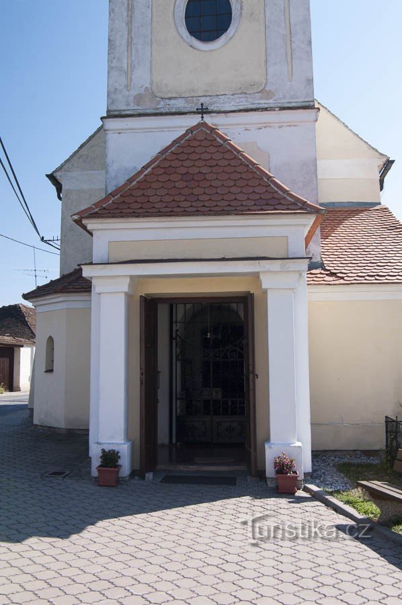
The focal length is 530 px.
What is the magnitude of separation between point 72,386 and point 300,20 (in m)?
9.77

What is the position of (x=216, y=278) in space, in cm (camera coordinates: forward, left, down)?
(941, -27, -42)

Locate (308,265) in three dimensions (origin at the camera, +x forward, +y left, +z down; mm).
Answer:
(10875, -2202, -748)

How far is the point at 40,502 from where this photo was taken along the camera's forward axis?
7.13m

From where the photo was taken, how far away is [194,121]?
419 inches

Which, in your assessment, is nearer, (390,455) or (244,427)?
(390,455)

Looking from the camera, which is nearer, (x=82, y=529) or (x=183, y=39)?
(x=82, y=529)

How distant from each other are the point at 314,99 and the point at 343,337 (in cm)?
478

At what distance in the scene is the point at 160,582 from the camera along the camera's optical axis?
4.65m

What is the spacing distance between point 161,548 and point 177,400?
659cm

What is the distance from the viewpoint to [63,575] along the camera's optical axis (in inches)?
188

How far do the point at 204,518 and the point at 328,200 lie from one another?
10.7 meters

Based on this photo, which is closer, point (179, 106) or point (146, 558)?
point (146, 558)

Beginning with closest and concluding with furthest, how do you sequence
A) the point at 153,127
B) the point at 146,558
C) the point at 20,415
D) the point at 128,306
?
the point at 146,558, the point at 128,306, the point at 153,127, the point at 20,415

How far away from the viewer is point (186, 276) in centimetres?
859

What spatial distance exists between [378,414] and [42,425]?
8525 millimetres

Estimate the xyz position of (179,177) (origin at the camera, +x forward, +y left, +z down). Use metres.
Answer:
(8.95, 0.37, -2.09)

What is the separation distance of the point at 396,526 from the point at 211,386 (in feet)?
19.7

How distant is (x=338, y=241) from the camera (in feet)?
40.6

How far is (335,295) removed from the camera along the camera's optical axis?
11047 millimetres

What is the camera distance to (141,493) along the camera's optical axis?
7699mm

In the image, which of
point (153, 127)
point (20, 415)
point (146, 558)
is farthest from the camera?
point (20, 415)

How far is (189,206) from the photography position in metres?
8.48
